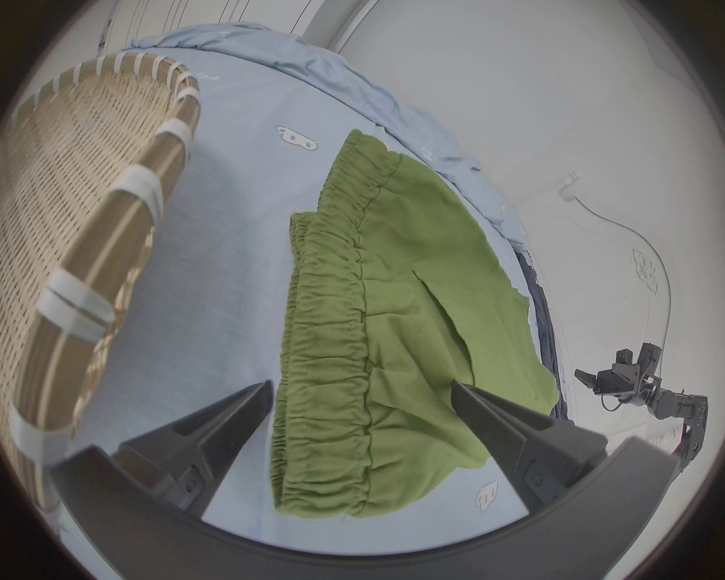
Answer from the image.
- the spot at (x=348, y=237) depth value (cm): 10.0
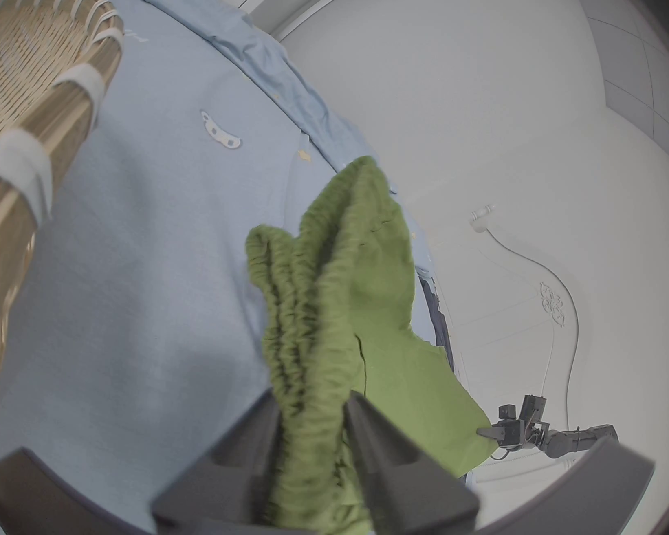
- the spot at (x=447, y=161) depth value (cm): 148.9
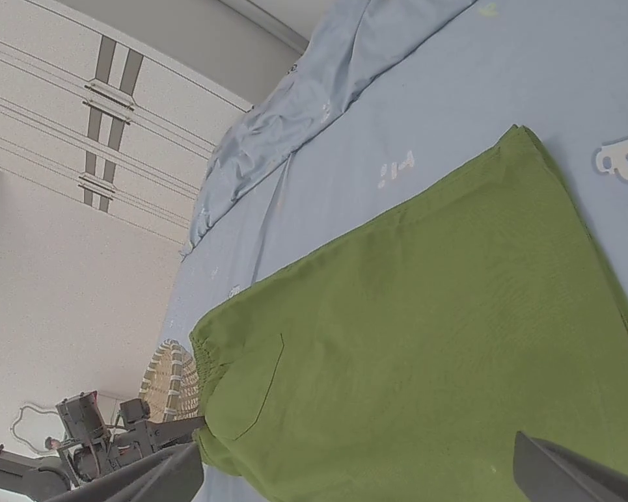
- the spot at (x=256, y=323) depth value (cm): 40.8
